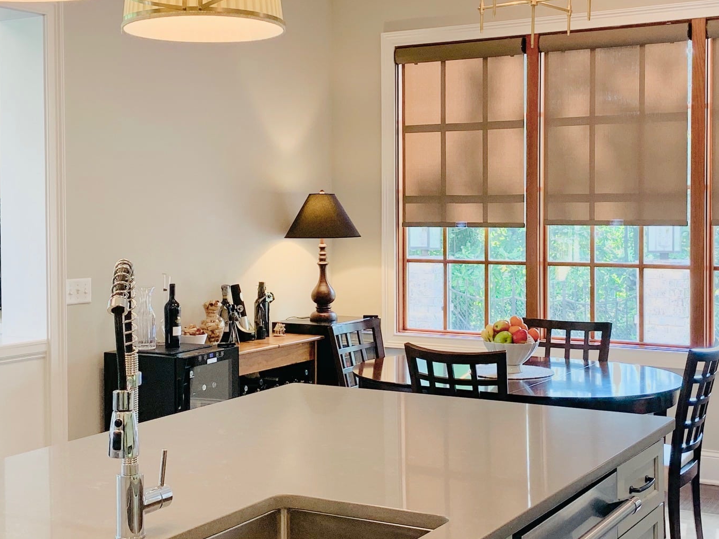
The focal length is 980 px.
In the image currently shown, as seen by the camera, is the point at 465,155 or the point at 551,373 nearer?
the point at 551,373

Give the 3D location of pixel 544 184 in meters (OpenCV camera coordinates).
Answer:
(1.03, -0.47, 5.39)

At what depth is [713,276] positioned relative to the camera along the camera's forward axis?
5010 mm

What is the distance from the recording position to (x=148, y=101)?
190 inches

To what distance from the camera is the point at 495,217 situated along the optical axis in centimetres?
558

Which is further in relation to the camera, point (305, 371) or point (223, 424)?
point (305, 371)

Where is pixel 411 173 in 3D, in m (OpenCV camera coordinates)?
(0.31, -0.57, 5.86)

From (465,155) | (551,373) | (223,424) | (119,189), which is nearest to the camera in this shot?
(223,424)

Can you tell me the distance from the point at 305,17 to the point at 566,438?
419 centimetres

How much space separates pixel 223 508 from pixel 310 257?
14.2 feet

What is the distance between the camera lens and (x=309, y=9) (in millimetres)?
5854

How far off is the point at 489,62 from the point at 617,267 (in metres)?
1.38

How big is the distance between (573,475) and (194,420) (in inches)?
39.0

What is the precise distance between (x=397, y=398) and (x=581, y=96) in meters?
3.09

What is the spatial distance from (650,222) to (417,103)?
1.57 m

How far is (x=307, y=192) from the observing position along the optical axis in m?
5.94

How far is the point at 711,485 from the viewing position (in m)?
5.01

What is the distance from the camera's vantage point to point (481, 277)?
571 cm

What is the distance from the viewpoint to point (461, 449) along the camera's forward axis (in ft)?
6.82

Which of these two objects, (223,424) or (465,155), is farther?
(465,155)

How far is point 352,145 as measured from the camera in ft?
19.8

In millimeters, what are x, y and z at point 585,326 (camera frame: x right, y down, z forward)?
(1048, 263, 4508)

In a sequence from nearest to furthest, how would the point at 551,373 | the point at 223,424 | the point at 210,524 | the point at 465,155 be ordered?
the point at 210,524 < the point at 223,424 < the point at 551,373 < the point at 465,155
